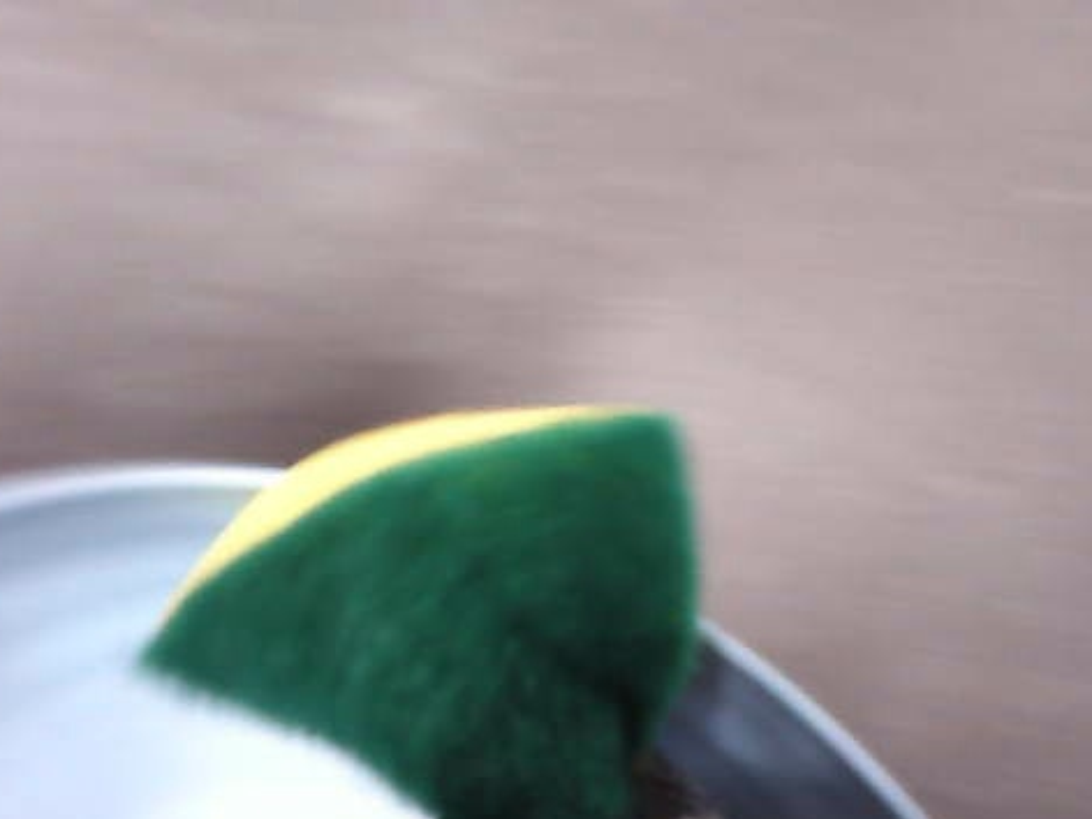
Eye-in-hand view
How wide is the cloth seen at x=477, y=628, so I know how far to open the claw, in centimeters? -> It's about 4.8cm across.
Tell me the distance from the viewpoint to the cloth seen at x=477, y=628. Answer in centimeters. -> Maybe 9.9cm.
